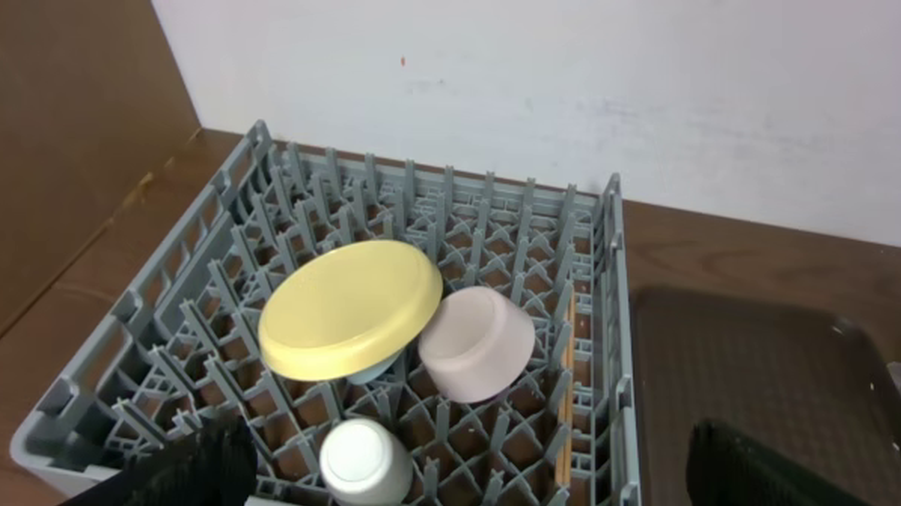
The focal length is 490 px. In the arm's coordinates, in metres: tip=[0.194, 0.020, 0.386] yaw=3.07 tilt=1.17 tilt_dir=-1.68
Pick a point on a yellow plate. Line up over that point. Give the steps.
Yellow plate: pixel (348, 309)
Where the gripper would land: below the picture
Gap right in the picture ~ -0.083 m
Gap up in the picture ~ 0.225 m
Picture right, in the arm's axes = (cos(yaw), sin(yaw)) = (cos(3.07), sin(3.07)) = (-0.997, 0.072)
Picture up, in the arm's axes = (-sin(yaw), cos(yaw)) = (-0.072, -0.997)
Move = gap right * picture right + gap up * picture up = -0.083 * (-0.997, 0.072) + 0.225 * (-0.072, -0.997) = (0.067, -0.230) m
New position = tip + move = (0.194, 0.020) + (0.067, -0.230) = (0.261, -0.210) m
Length of the move = sqrt(0.067**2 + (-0.230)**2) = 0.240 m
Lined up before the move (within 0.02 m)? 0.240 >= 0.02, so no
